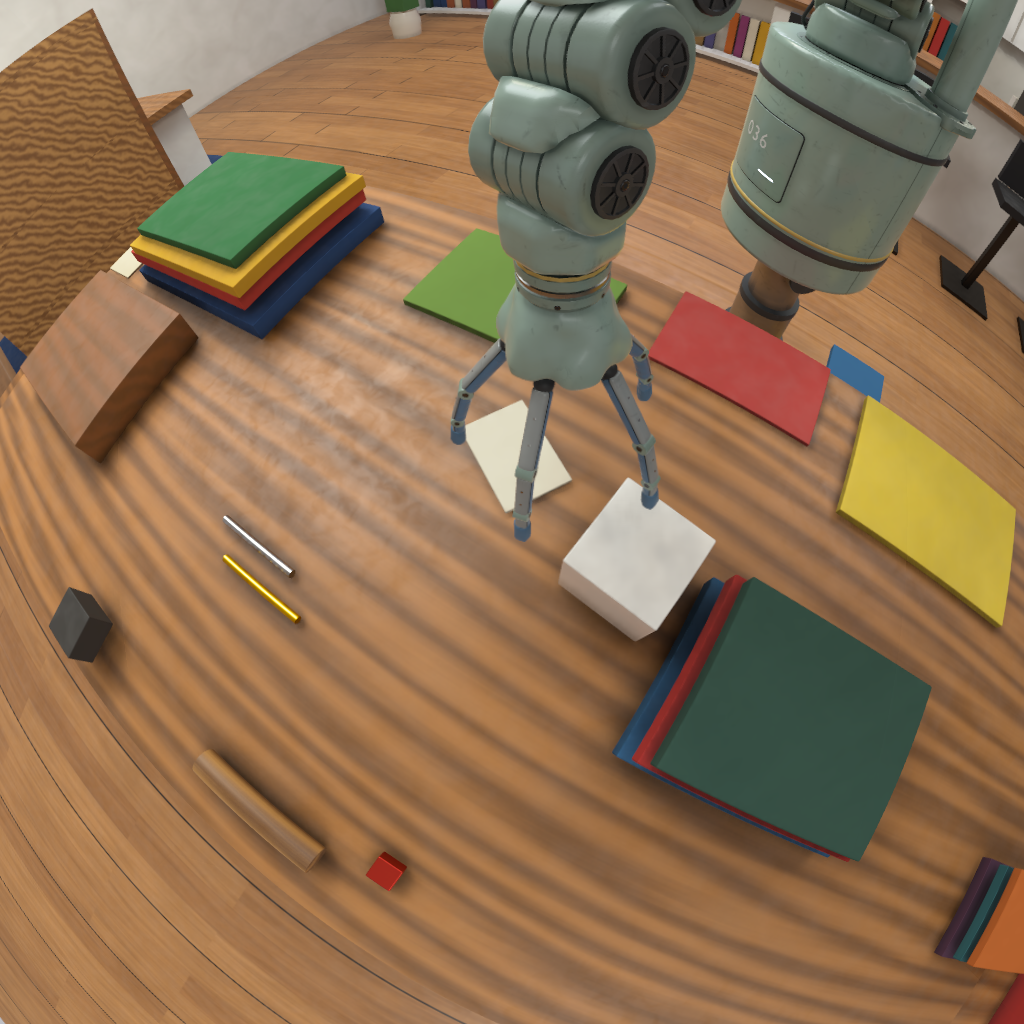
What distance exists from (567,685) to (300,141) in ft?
11.326

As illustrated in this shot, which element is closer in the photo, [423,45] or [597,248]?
[597,248]

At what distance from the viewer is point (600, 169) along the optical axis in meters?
0.182

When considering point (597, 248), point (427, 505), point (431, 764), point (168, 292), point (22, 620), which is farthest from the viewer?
point (22, 620)

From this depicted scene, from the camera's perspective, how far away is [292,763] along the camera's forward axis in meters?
0.495

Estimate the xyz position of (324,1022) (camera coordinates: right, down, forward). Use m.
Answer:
(-0.577, 1.571, 0.895)

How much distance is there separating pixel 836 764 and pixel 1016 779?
0.493m

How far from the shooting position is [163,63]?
2317mm

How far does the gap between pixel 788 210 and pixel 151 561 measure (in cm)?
101.3

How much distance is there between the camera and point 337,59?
3.055 meters

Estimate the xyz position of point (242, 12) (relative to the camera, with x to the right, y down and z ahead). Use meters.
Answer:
(-2.500, -4.633, 2.504)

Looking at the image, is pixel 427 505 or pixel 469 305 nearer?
pixel 427 505

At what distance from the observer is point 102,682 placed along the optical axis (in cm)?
52.6

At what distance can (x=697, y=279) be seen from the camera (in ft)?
5.824

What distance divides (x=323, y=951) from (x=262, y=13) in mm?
6535

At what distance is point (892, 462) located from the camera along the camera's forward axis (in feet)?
1.909

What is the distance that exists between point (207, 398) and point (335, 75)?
4.167 m

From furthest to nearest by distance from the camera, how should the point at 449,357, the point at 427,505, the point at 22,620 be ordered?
1. the point at 22,620
2. the point at 449,357
3. the point at 427,505

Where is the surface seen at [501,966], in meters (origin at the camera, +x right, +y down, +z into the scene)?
(-0.012, 0.510, 0.403)

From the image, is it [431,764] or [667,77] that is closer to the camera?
[667,77]

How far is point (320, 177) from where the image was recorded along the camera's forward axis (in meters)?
0.669

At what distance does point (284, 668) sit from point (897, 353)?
2.383 meters

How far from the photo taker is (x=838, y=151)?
40.7 cm
